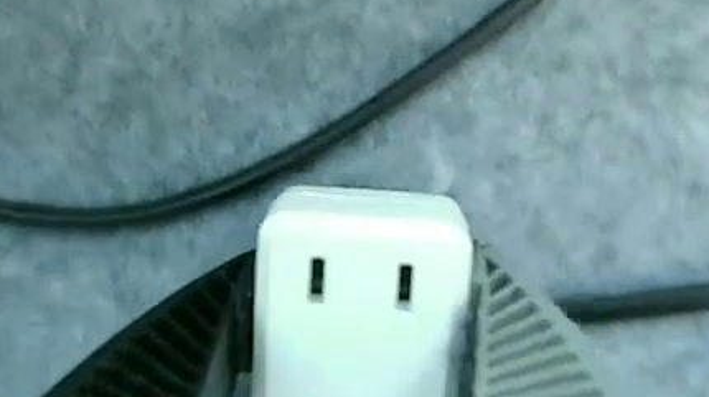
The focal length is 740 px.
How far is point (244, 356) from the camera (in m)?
0.115
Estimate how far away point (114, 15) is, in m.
0.120
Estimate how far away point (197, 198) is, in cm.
12.1
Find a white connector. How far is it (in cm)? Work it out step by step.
Location: (363, 270)
Opposite edges: (254, 364), (454, 376)
Span in pixels = √((454 - 254)² + (376 - 364)²) = 200 px
Actual span ≈ 2.9 cm
Depth = focal length · actual span / span in pixels = 740 · 2.9 / 200 = 10.7 cm
